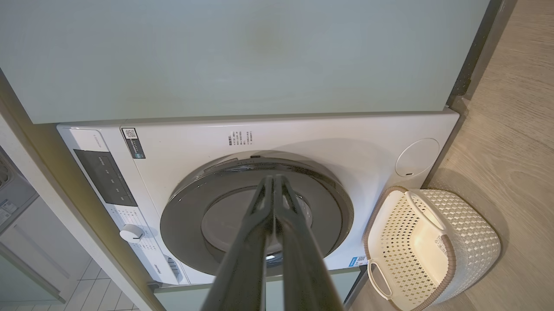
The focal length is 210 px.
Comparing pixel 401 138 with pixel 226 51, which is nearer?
pixel 226 51

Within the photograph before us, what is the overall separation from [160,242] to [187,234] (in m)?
0.096

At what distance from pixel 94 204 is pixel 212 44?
448 mm

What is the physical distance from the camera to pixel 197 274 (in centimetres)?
67.2

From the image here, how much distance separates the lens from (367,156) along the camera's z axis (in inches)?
18.26

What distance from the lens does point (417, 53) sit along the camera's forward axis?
352 mm

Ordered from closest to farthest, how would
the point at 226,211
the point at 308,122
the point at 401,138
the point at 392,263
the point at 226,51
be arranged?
the point at 226,51
the point at 308,122
the point at 401,138
the point at 226,211
the point at 392,263

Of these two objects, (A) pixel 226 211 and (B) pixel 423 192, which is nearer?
(B) pixel 423 192

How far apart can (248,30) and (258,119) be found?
0.141 metres

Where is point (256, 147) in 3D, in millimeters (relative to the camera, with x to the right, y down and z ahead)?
(-39, -14, 415)

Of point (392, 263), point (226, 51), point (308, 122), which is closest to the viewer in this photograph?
point (226, 51)

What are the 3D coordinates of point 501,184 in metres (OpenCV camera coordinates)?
(0.429, 0.058, 0.385)

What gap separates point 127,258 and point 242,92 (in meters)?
0.597

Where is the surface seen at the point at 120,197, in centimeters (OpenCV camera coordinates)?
(-33.3, 9.2, 44.8)

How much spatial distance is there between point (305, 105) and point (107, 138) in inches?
13.84

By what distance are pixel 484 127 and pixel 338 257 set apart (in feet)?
1.770

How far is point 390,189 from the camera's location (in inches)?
20.00

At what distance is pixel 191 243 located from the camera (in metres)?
0.541

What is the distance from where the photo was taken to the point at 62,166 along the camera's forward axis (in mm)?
394

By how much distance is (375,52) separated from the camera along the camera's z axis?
0.343 meters

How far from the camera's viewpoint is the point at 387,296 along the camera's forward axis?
0.523 meters

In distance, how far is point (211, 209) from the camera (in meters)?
0.505

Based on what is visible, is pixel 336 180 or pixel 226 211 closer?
pixel 336 180
